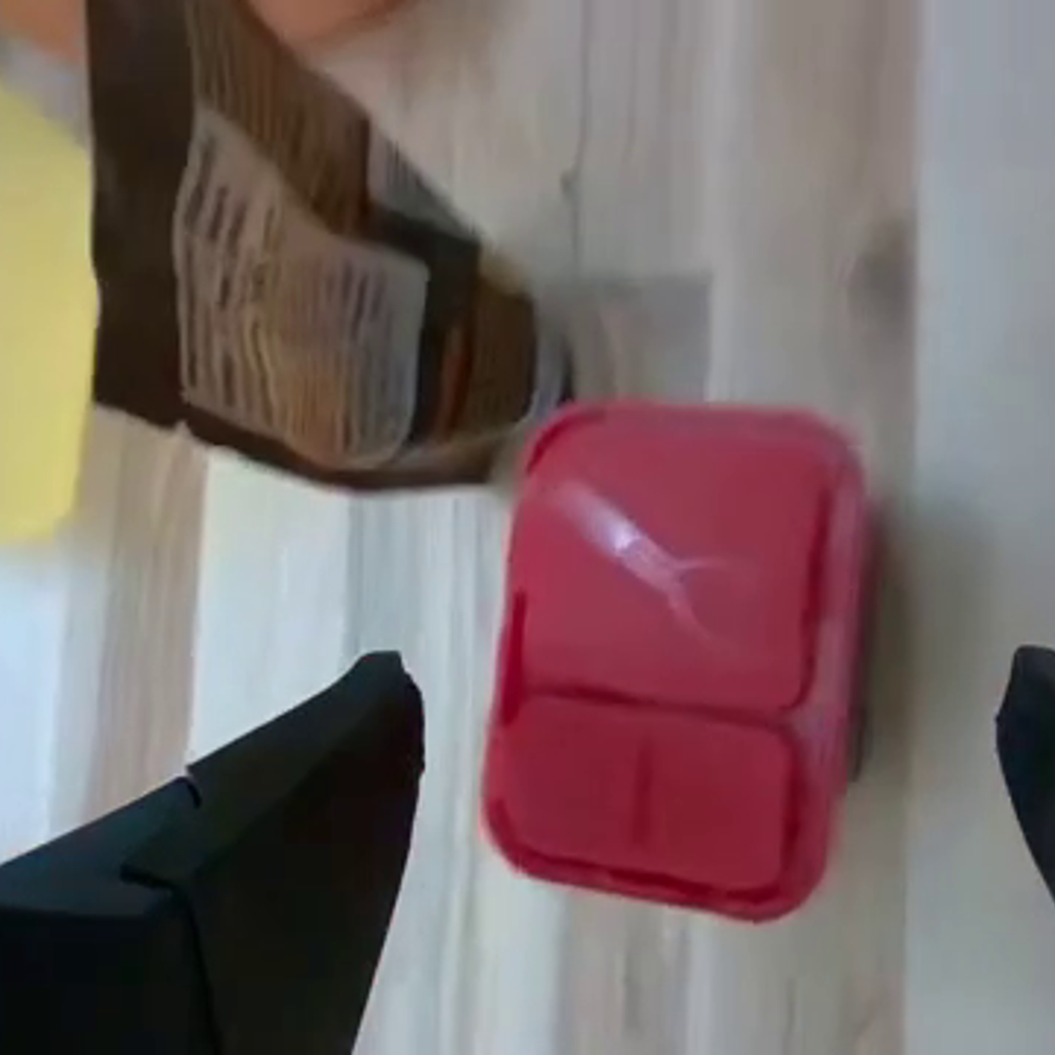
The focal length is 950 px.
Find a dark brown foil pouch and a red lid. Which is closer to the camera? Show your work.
Dark brown foil pouch: pixel (323, 335), depth ≈ 16.0 cm
Red lid: pixel (687, 543), depth ≈ 12.4 cm
Comparison: 12.4 < 16.0
Closer: red lid
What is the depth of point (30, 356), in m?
0.244
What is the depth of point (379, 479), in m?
0.177
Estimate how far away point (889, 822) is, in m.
0.192
